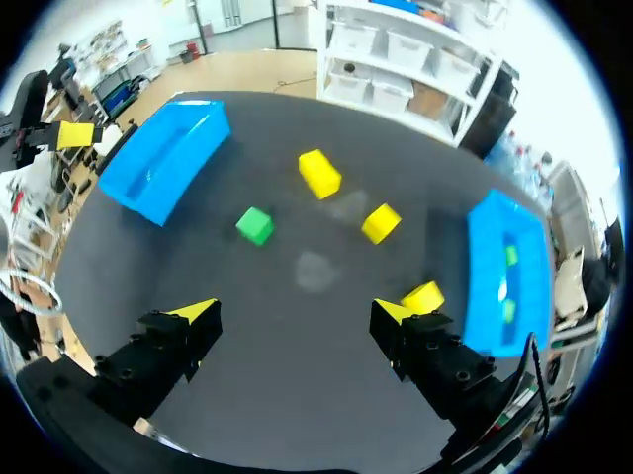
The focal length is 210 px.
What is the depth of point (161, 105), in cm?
175.3
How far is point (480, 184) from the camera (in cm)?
29.5
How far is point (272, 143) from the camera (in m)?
0.332
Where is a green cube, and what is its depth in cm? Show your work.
Position in the image: (255, 225)
Endpoints: (246, 237), (267, 213)
Size in the image = √((267 - 246)² + (237 - 213)²) = 32 px
Physical size ≈ 3.7 cm
Depth = focal length · physical size / size in the image = 210 · 3.7 / 32 = 24.3 cm
